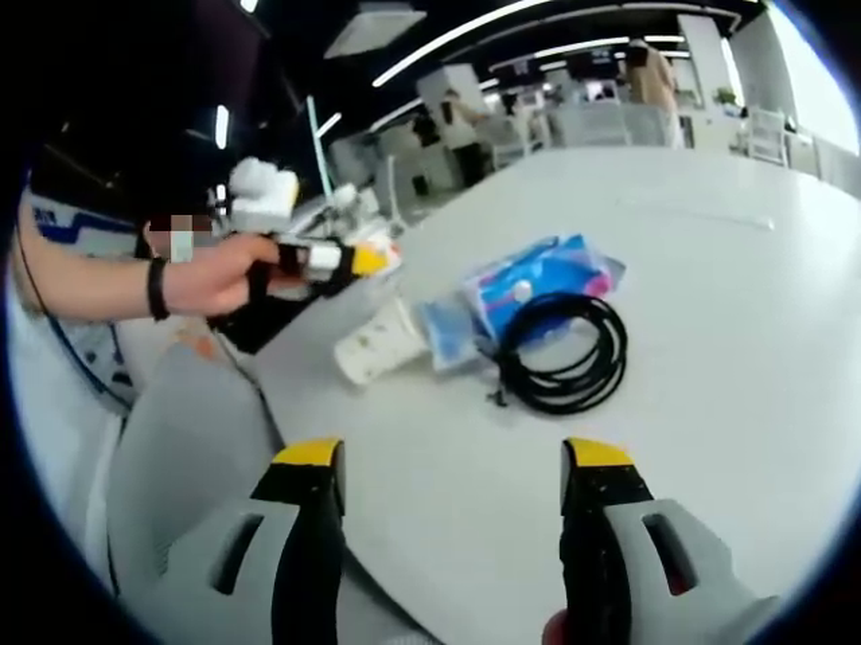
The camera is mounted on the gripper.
Find the true width of the paper cup at (x=390, y=341). I need it in cm.
=> I'd say 5.1 centimeters.
the depth at the paper cup at (x=390, y=341)? I need it in cm.
=> Roughly 25.3 centimeters from the viewpoint.
